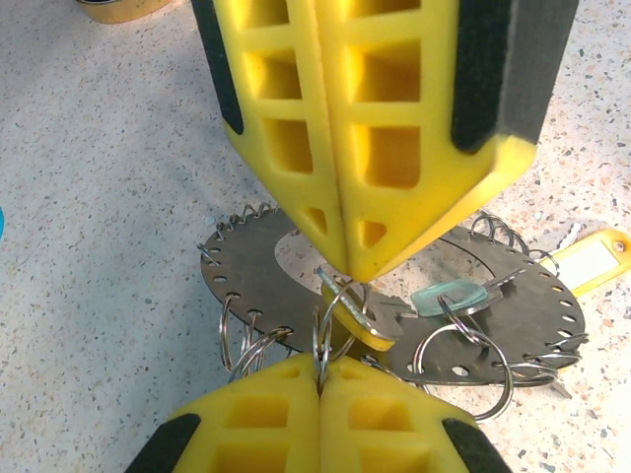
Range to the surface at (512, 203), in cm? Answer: 20.3 cm
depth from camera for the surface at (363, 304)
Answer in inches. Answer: 3.7 in
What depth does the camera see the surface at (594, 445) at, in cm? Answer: 15.9 cm
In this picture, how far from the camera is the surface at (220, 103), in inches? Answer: 2.8 in
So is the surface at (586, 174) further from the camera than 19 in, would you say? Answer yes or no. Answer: No
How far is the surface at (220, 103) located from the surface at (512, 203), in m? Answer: 0.180 m
